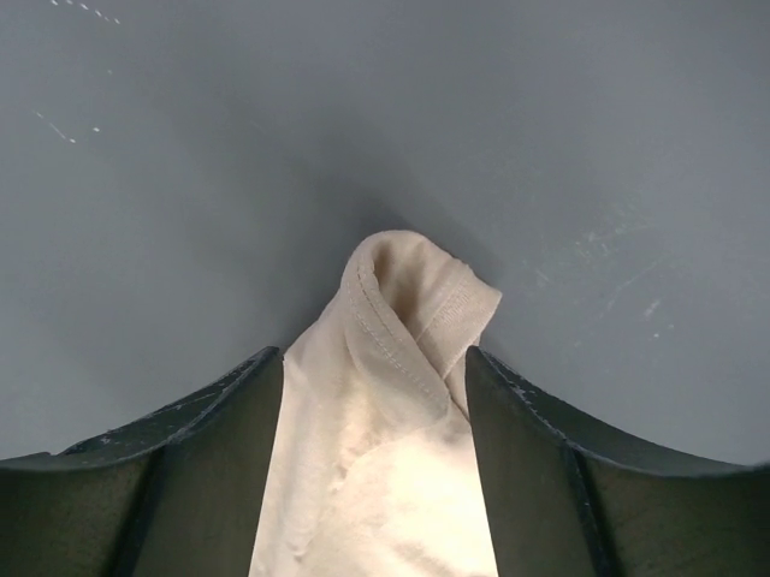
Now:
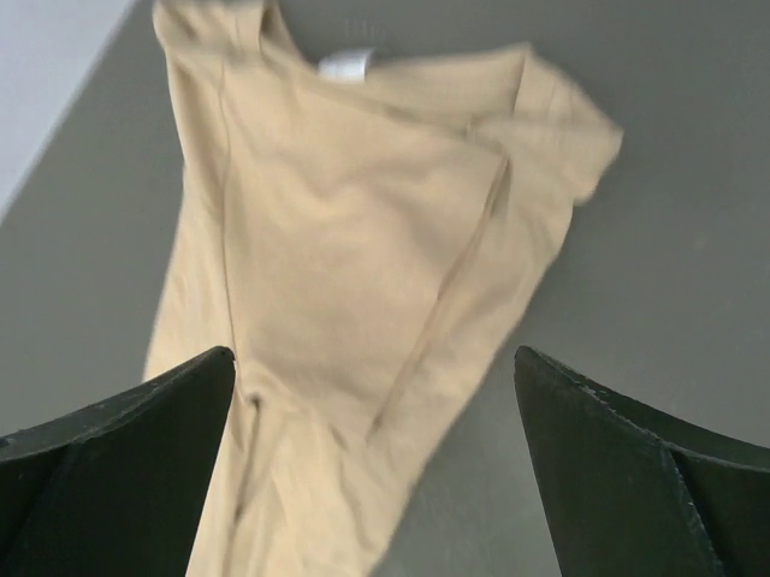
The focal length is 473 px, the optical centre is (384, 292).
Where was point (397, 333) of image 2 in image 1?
hidden
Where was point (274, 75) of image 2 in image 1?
out of view
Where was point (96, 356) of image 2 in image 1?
out of view
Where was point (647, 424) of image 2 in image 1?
on the gripper
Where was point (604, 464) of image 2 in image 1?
on the gripper
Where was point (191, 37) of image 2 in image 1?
out of view
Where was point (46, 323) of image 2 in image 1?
out of view
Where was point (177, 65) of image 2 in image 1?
out of view
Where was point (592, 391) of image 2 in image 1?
on the gripper
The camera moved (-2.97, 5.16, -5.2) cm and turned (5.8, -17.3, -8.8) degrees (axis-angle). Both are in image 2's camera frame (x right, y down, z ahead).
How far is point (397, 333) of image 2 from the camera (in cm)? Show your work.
Same point in image 1: hidden, so can't triangulate
Estimated depth ≈ 26.3 cm
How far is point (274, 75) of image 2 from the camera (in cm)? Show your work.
Same point in image 1: out of view, so can't triangulate
Estimated depth ≈ 27.3 cm
